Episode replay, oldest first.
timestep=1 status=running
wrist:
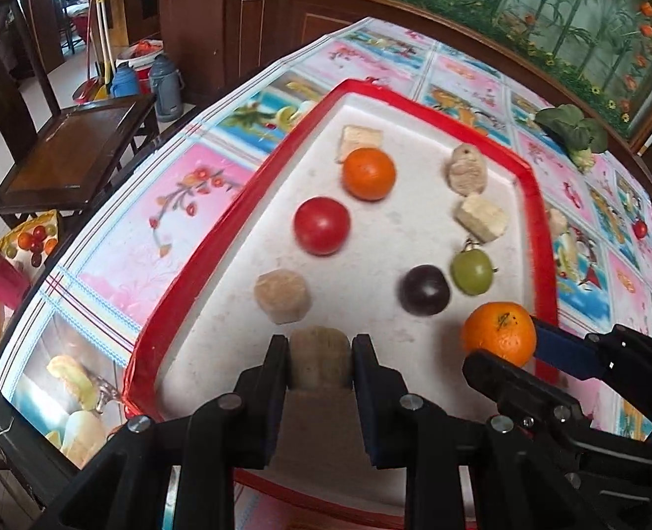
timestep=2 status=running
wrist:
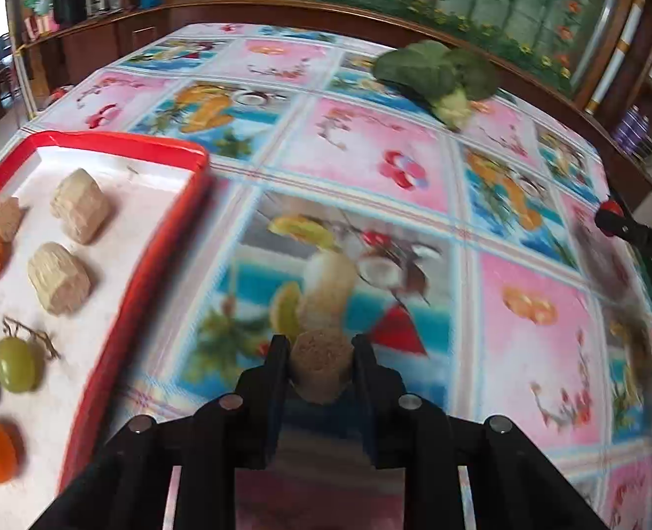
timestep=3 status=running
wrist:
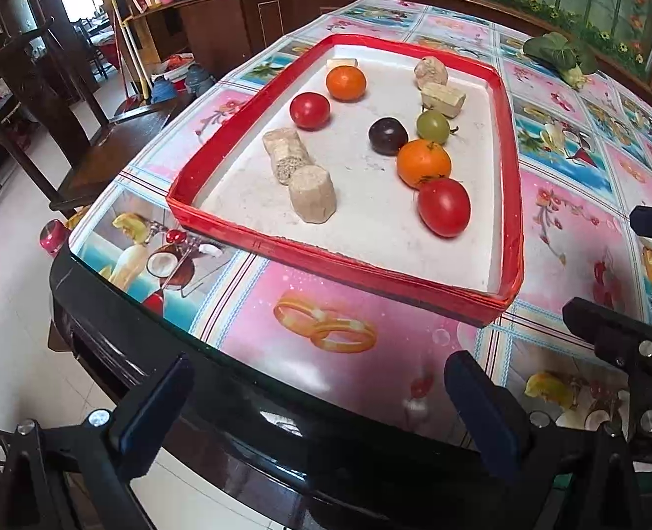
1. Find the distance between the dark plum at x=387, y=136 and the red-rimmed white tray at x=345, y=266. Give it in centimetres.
Measured point to point, the dark plum at x=387, y=136 and the red-rimmed white tray at x=345, y=266 are 10.8cm apart.
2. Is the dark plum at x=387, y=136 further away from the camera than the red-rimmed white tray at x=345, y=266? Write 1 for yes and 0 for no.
1
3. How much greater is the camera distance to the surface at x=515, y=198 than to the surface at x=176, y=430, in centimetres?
Compared with the surface at x=176, y=430, the surface at x=515, y=198 is farther from the lens by 2.6cm.
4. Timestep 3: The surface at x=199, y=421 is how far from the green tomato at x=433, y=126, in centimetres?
distance from the green tomato at x=433, y=126 to the surface at x=199, y=421 is roughly 23.6cm
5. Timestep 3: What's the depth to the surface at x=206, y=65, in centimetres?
In camera coordinates, the surface at x=206, y=65 has a depth of 130.9cm.
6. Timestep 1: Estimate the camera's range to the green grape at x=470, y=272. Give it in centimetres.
In camera coordinates, the green grape at x=470, y=272 has a depth of 16.3cm.
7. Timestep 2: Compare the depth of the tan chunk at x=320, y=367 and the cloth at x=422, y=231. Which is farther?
Measured from the camera, the farther of the tan chunk at x=320, y=367 and the cloth at x=422, y=231 is the cloth.
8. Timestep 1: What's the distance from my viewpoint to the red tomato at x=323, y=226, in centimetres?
The red tomato at x=323, y=226 appears at a camera distance of 15.3cm.
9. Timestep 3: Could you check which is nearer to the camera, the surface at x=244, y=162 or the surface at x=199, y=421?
For the surface at x=244, y=162 versus the surface at x=199, y=421, closer to the camera is the surface at x=199, y=421.
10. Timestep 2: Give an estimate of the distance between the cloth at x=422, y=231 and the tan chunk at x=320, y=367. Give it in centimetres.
The distance from the cloth at x=422, y=231 to the tan chunk at x=320, y=367 is 11.5cm.
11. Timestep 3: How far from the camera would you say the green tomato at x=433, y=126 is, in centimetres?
The range from the camera to the green tomato at x=433, y=126 is 19.5cm.
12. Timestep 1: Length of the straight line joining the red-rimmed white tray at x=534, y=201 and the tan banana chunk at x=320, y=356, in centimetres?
From the red-rimmed white tray at x=534, y=201 to the tan banana chunk at x=320, y=356 it is 23.0cm.
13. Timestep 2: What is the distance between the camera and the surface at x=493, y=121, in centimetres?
From the look of it, the surface at x=493, y=121 is 31.5cm from the camera.
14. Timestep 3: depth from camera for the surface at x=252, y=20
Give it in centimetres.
In camera coordinates, the surface at x=252, y=20 has a depth of 104.7cm.
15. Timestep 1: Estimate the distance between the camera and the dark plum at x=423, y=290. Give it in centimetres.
The dark plum at x=423, y=290 lies at roughly 14.8cm from the camera.
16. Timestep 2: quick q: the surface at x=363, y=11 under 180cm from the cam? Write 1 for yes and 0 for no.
1
